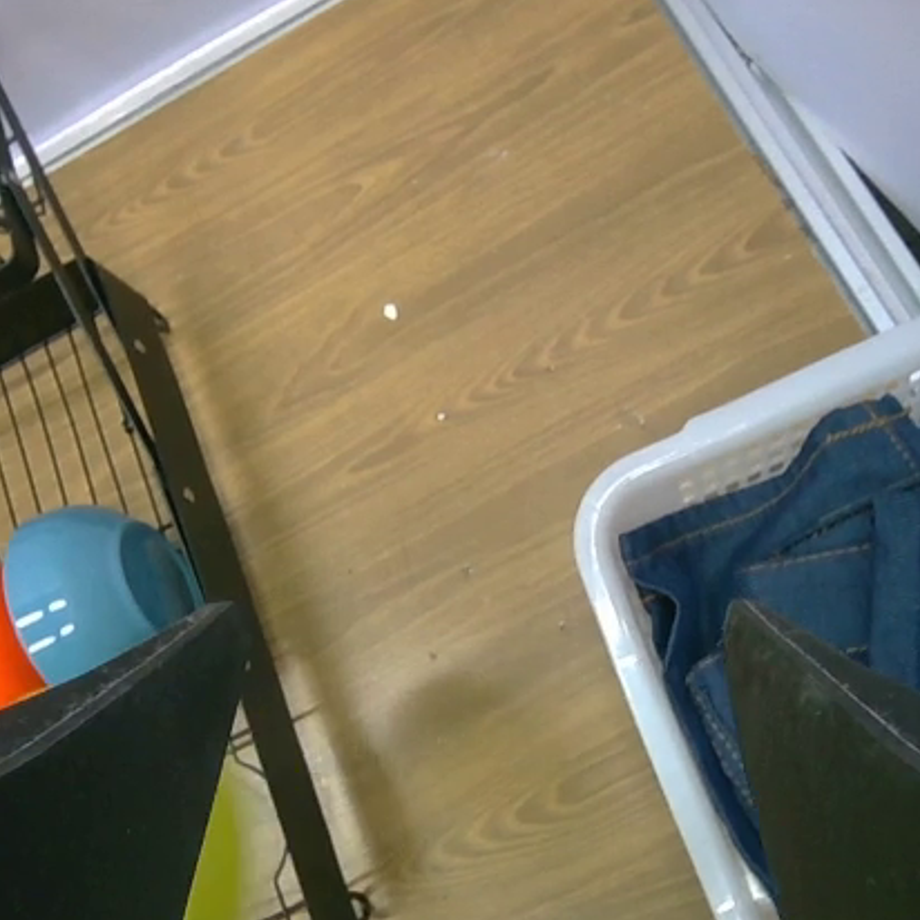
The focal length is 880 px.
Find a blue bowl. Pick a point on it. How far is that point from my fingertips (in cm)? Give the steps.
Where the fingertips would meet: pixel (479, 625), depth ≈ 14.9 cm
Blue bowl: pixel (94, 581), depth ≈ 40.2 cm
Ahead = object depth − fingertip depth = 40.2 − 14.9 = 25.3 cm
Right of the fingertips ≈ -18.8 cm
Down from the fingertips ≈ 1.4 cm
Straight-line distance = √(ahead² + right² + down²) = √(25.3² + (-18.8)² + 1.4²) = 31.6 cm
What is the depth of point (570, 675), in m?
0.45
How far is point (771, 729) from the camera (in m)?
0.12
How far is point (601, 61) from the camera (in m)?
0.52
